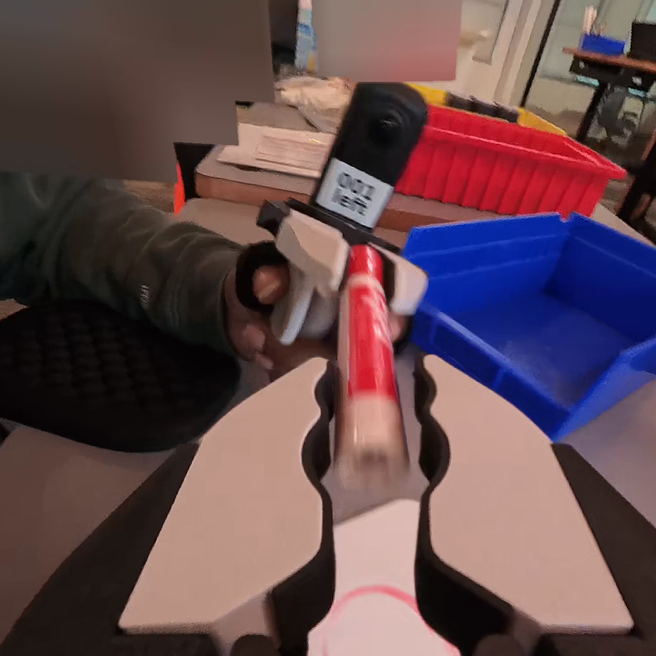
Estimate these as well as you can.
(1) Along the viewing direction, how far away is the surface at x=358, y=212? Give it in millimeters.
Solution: Approx. 319 mm.
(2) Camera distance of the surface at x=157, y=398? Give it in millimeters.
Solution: Approx. 325 mm.
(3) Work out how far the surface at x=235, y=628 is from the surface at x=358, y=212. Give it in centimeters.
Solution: Approx. 28.4 cm.
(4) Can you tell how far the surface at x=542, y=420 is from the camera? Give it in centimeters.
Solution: Approx. 33.8 cm.
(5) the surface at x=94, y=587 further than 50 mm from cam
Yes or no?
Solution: Yes.
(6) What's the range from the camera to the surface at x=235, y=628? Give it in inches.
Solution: Approx. 2.4 in.
